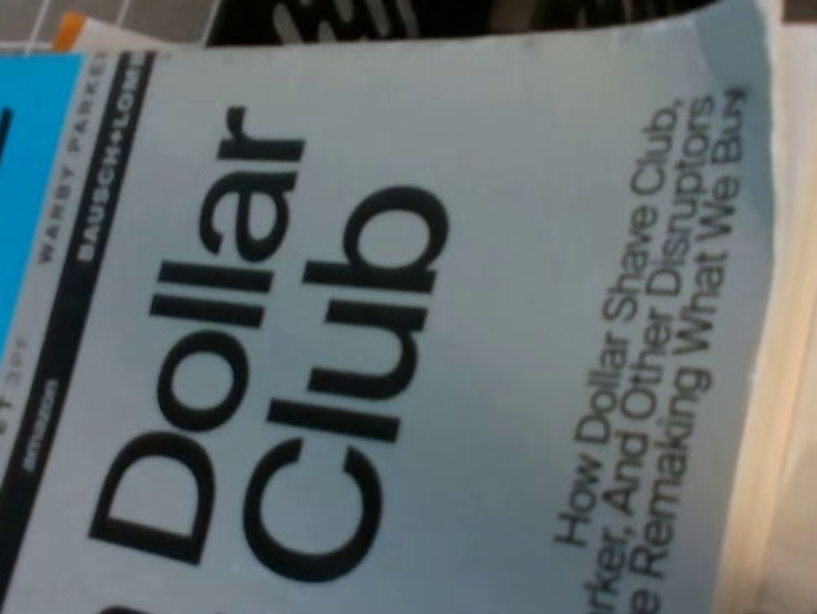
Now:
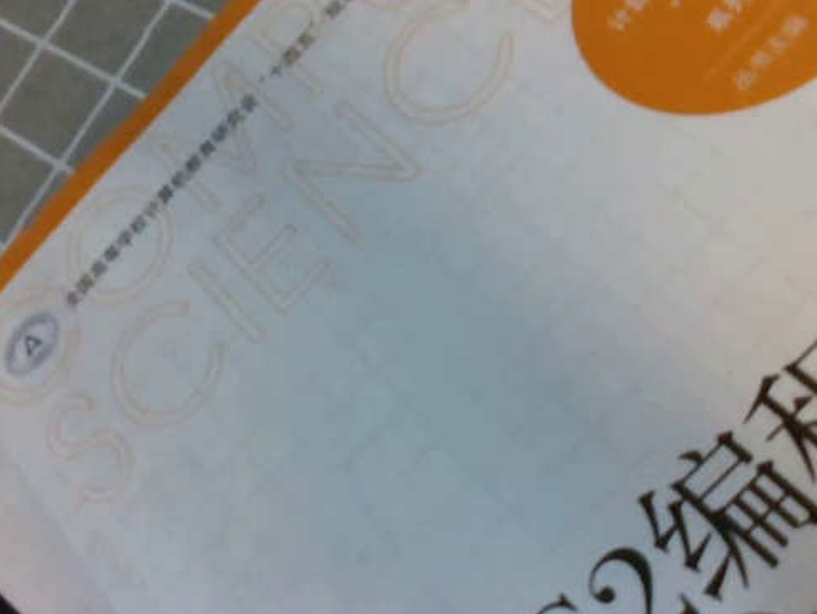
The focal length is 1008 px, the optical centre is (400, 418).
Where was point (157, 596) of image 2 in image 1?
out of view
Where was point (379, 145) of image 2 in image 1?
hidden
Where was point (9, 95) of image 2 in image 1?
out of view
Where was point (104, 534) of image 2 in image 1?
out of view
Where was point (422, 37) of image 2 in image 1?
hidden
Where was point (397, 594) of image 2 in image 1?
out of view
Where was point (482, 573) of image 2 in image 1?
out of view
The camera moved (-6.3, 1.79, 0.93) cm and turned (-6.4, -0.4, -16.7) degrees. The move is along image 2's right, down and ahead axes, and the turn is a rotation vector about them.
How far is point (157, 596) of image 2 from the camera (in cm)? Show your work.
In image 1: out of view, so can't triangulate
Estimated depth ≈ 17.9 cm
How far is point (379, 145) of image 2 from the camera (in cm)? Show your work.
In image 1: hidden, so can't triangulate
Estimated depth ≈ 18.6 cm
